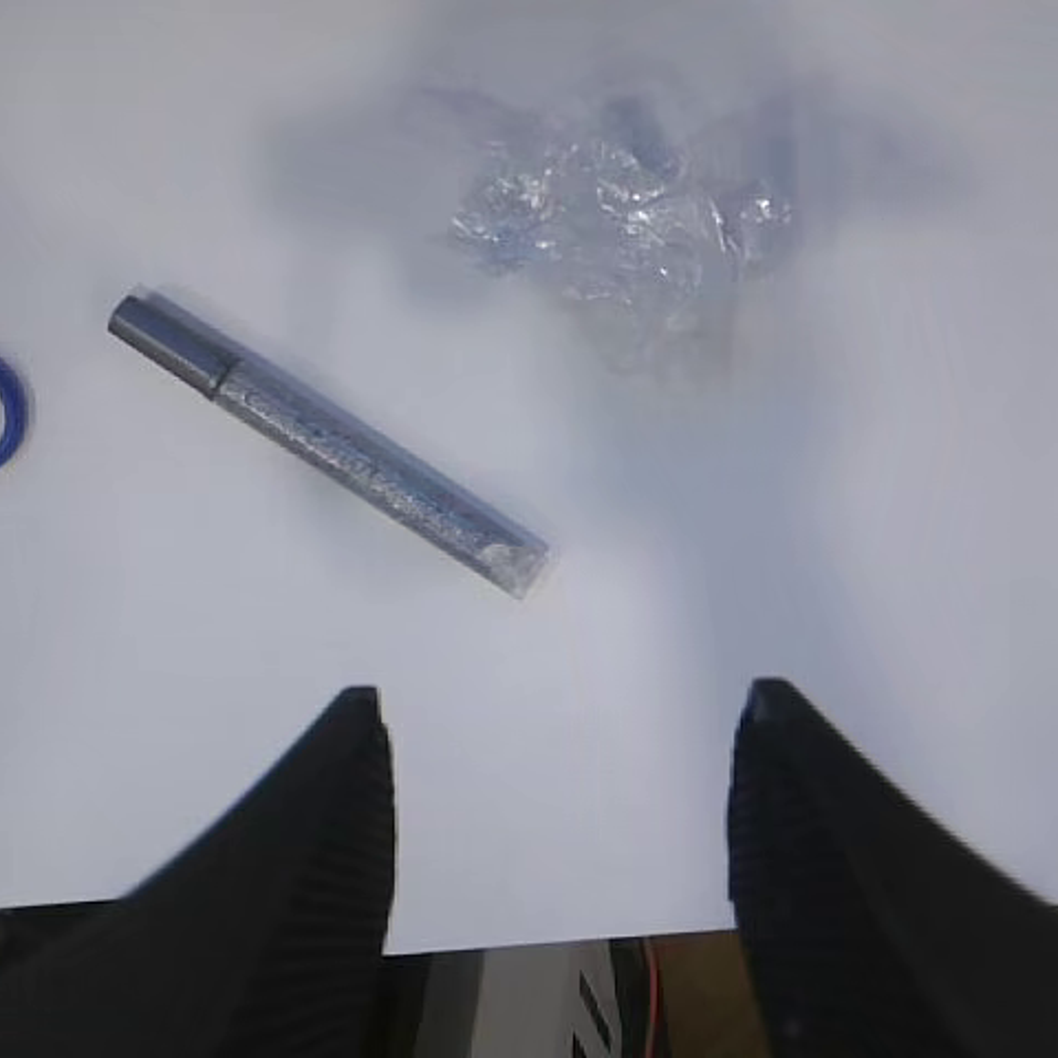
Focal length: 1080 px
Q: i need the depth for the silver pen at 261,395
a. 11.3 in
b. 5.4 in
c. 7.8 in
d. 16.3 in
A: a
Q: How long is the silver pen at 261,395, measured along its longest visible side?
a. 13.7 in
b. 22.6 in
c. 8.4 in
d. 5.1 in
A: d
